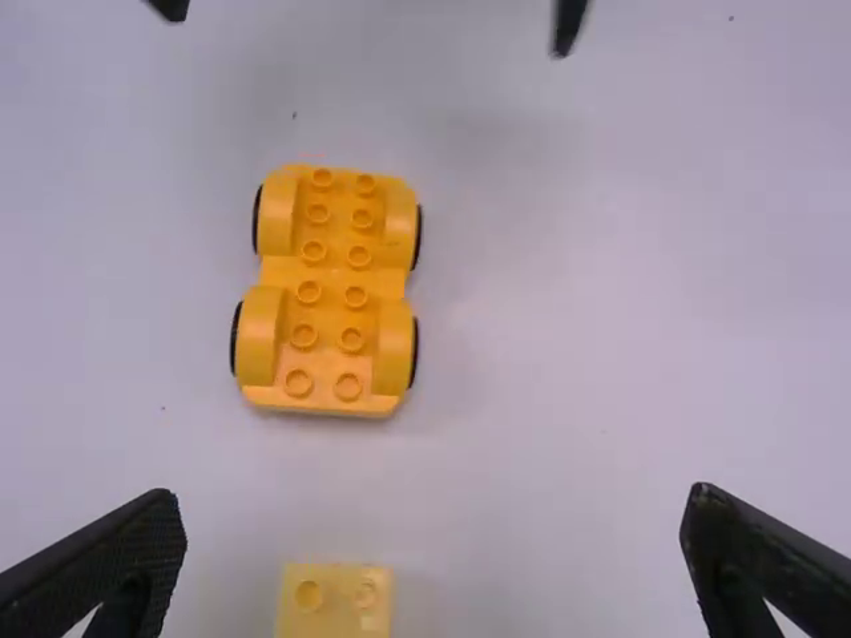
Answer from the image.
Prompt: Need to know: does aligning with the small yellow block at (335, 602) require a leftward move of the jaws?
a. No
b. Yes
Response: b

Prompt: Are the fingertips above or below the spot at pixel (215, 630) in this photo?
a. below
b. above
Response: b

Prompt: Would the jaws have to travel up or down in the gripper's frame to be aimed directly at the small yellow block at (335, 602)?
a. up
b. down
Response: b

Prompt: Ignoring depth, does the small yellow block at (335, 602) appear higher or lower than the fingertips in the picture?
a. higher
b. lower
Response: b

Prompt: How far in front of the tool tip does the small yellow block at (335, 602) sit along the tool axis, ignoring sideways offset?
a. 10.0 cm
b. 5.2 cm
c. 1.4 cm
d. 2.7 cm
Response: d

